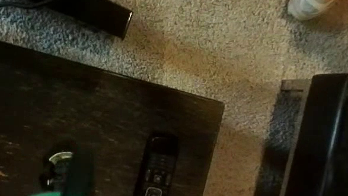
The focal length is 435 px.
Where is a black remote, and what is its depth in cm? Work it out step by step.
Location: (154, 178)
Endpoints: (141, 175), (170, 182)
Apparent size = sqrt((170 - 141)^2 + (182 - 175)^2) = 30 px
True size: about 5.2 cm
Distance from the camera = focal length * true size / apparent size = 435 * 5.2 / 30 = 75.4 cm
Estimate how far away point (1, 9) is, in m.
1.060
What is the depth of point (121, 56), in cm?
112.3
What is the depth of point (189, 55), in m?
1.160
